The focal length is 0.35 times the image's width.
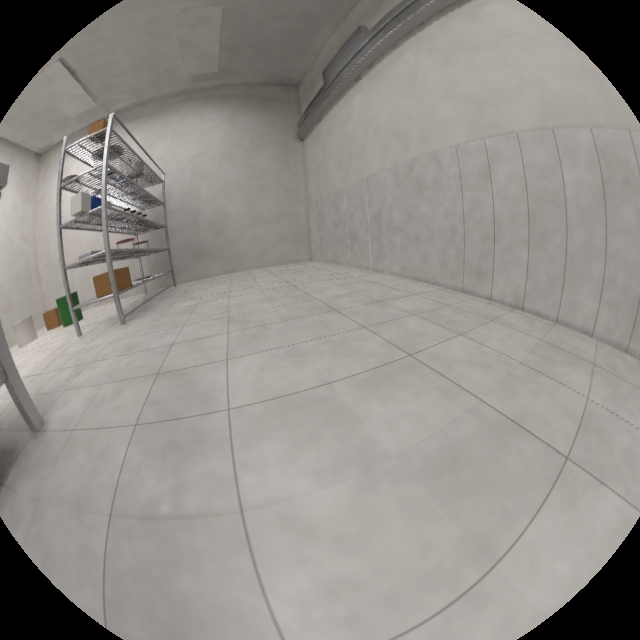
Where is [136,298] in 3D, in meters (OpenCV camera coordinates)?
(-2.917, -0.342, 2.764)

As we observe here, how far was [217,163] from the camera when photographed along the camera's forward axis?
307.3cm

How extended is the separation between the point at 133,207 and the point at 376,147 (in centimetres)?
349.9

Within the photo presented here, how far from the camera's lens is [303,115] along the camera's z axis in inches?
114.46

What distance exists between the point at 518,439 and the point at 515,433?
2.0cm

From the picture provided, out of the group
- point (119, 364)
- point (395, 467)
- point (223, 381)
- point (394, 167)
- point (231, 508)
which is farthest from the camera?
point (394, 167)

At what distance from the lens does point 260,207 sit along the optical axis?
11.934 feet

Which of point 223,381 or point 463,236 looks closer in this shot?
point 223,381

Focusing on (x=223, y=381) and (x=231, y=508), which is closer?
(x=231, y=508)

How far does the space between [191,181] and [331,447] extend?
4.384 meters

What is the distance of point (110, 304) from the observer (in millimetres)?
2740

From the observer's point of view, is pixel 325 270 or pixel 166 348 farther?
pixel 325 270

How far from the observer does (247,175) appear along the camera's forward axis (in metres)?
3.353

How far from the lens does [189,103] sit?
2.357 m

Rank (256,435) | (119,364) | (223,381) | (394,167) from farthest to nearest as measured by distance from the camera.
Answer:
(394,167) > (119,364) > (223,381) > (256,435)

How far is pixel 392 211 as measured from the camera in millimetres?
1932

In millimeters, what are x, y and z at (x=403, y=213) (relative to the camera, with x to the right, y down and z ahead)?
(758, -967, 1805)

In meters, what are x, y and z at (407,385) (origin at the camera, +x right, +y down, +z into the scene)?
(0.243, 0.182, 0.580)

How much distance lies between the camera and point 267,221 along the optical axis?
3766 mm

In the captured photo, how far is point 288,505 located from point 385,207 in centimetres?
234.9

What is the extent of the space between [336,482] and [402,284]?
1.689 metres

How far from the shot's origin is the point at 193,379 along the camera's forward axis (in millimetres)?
679

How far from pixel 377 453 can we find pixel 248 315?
1112 mm
